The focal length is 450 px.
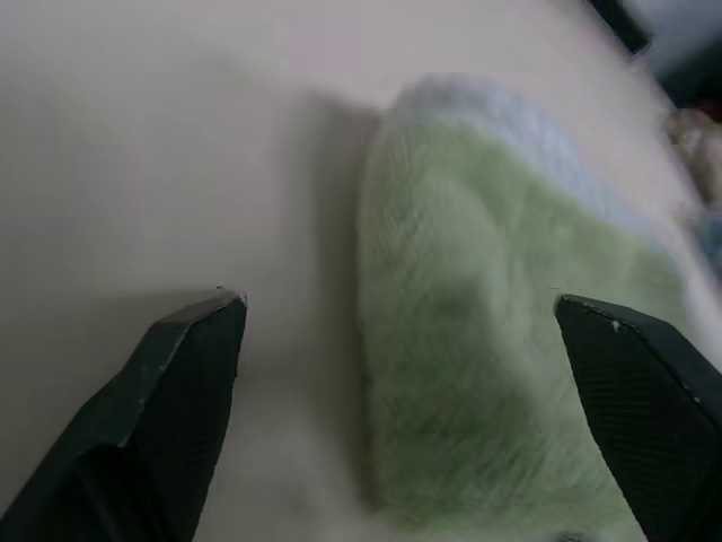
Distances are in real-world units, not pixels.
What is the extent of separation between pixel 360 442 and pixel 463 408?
0.080 feet

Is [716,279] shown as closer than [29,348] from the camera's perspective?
No

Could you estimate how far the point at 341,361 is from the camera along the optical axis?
0.342 feet

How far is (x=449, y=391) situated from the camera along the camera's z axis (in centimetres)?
10.2

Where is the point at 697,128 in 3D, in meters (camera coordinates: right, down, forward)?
(0.411, -0.177, 0.536)

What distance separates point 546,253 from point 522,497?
8.3 cm

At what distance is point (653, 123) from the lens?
0.572 metres

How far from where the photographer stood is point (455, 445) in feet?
0.325

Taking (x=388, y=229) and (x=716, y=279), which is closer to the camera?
(x=388, y=229)

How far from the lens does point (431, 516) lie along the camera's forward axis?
0.313ft

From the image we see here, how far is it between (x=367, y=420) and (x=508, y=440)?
0.033 metres

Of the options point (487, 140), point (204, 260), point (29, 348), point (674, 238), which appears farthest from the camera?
point (674, 238)

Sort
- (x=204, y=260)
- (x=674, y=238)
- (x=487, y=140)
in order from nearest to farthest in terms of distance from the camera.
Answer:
(x=204, y=260), (x=487, y=140), (x=674, y=238)

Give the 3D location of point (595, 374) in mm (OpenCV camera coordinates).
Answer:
(46, 20, 88)

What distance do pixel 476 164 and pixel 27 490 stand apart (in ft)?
0.409

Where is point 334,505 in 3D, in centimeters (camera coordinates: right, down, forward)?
(-0.6, 5.0, 9.4)

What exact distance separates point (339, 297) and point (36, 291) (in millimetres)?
61

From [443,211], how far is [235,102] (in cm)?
6.7

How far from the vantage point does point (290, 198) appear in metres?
0.119

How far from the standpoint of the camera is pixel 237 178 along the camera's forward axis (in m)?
0.114

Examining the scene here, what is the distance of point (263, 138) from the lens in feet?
0.411

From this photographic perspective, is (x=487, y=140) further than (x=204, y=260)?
Yes

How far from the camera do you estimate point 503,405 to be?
10.3 cm
